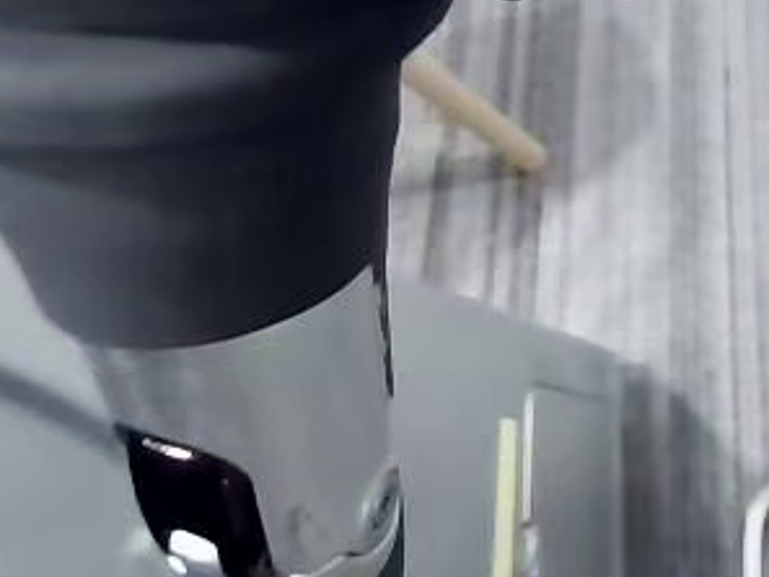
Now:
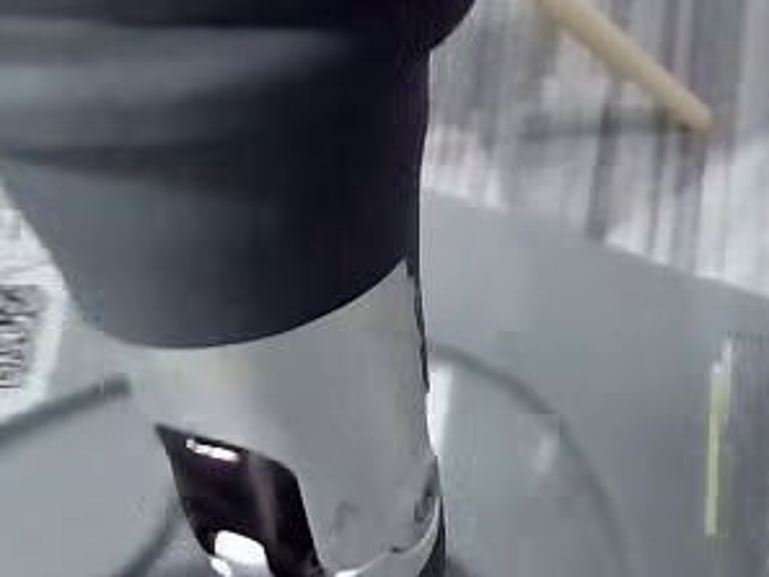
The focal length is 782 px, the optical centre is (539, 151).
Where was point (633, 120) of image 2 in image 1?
[466, 171]
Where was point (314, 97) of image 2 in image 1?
on the gripper
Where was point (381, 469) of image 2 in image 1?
on the gripper
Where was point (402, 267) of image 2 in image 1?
on the gripper
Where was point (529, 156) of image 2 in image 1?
hidden
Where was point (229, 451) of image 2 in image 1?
on the gripper
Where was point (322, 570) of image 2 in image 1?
on the gripper
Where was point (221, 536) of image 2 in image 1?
on the gripper
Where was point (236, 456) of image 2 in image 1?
on the gripper
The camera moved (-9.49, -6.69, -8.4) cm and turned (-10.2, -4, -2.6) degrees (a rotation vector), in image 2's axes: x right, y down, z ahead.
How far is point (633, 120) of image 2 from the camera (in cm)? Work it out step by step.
In image 1: (466, 171)
Lens distortion: small
Without the rotation = (466, 171) rotated by (10.2, 4, 2.6) degrees = (523, 29)
Disparity in x = 523 − 633 = -110 px
Pixels from centre = 523 − 539 = -16 px
Depth = (focal length × move right − pixels from centre × move ahead) ÷ disparity = (782 × (-9.49) − (-16) × (-8.4)) ÷ (-110) = (-7421.18 − 134.4) ÷ (-110) = -7555.58 ÷ (-110) = 68.7 cm
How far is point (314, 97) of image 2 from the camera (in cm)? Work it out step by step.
In image 1: it moves with the camera, so can't triangulate
Depth by eye ≈ 4.7 cm
